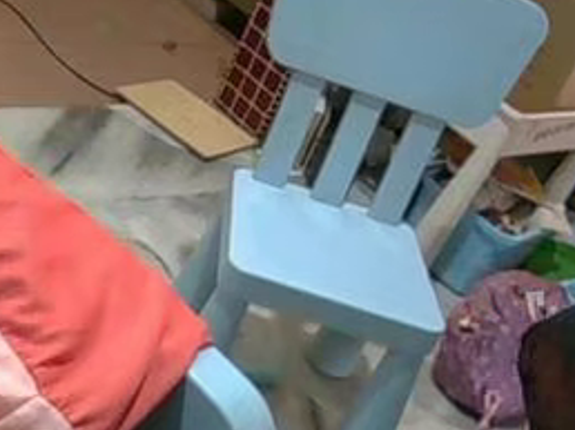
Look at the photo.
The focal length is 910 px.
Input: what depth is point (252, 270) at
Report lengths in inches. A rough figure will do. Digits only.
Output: 45
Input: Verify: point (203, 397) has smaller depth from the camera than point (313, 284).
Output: yes
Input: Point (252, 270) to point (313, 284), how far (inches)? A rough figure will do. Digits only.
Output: 3
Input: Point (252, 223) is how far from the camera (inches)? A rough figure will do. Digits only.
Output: 49
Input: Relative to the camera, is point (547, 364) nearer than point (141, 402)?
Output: yes
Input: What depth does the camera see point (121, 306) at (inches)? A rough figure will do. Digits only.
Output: 14
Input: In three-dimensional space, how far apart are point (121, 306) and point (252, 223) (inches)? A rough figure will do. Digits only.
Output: 35
